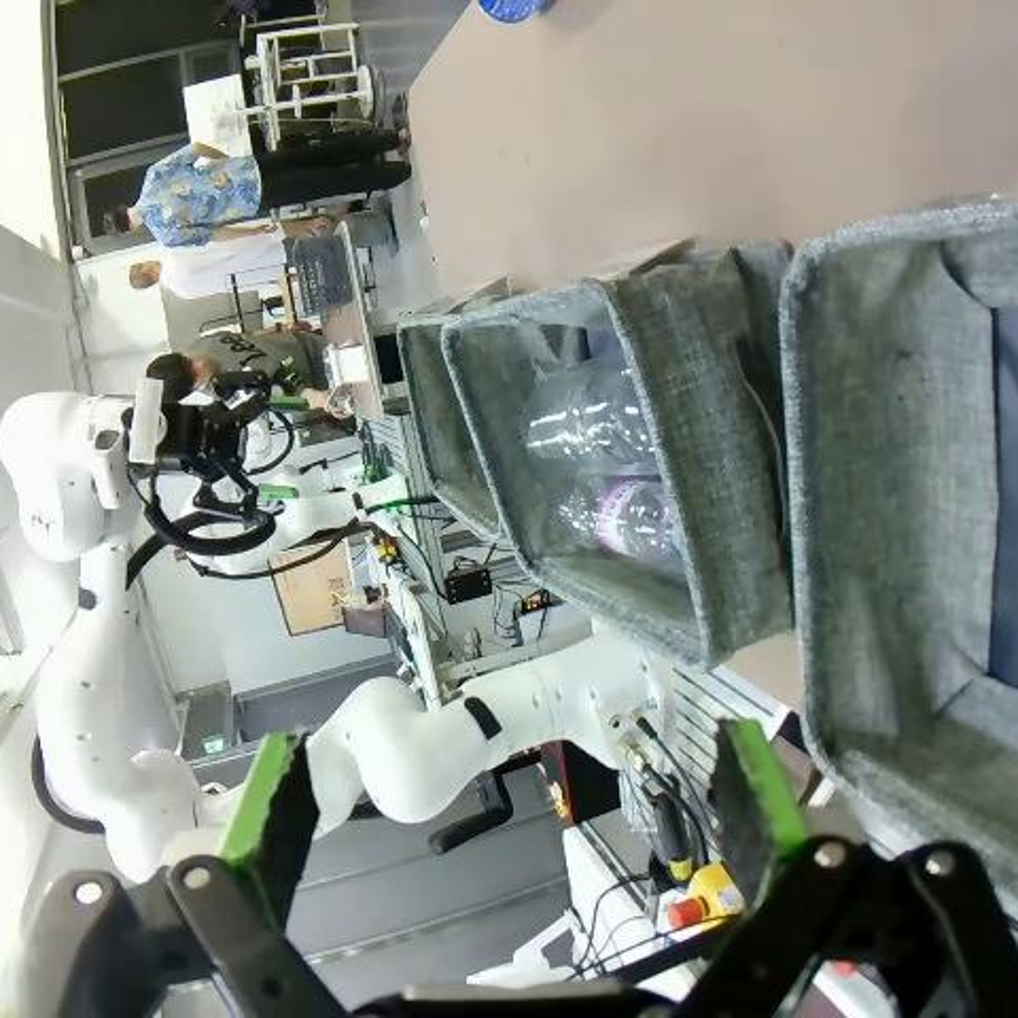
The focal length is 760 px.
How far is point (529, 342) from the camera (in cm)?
61.8
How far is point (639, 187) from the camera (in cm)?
48.0
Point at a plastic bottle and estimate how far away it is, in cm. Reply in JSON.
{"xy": [586, 418], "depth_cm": 52.4}
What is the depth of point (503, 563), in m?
2.406
